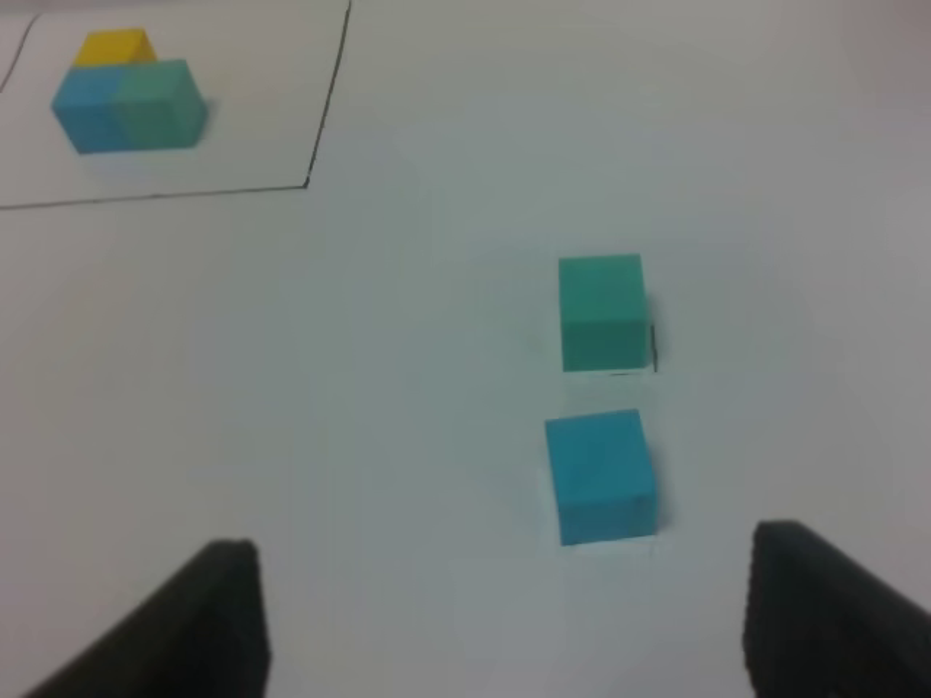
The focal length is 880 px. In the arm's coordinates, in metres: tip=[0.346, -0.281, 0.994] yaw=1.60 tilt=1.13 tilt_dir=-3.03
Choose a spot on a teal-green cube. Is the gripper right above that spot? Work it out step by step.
Teal-green cube: at (602, 313)
Going straight down, the gripper lands: below the picture
Gap right in the picture ≈ 0.038 m
Gap up in the picture ≈ 0.229 m
Picture right, in the arm's axes = (cos(yaw), sin(yaw)) = (cos(1.60), sin(1.60)) = (-0.029, 1.000)
Picture up, in the arm's axes = (-sin(yaw), cos(yaw)) = (-1.000, -0.029)
Move = gap right · picture right + gap up · picture up = 0.038 · (-0.029, 1.000) + 0.229 · (-1.000, -0.029) = (-0.230, 0.031) m
Target = tip + move = (0.346, -0.281) + (-0.230, 0.031) = (0.116, -0.250) m
Length of the move = √((-0.230)² + 0.031²) = 0.232 m
Lined up (within 0.02 m)? 0.232 ≥ 0.02, so no
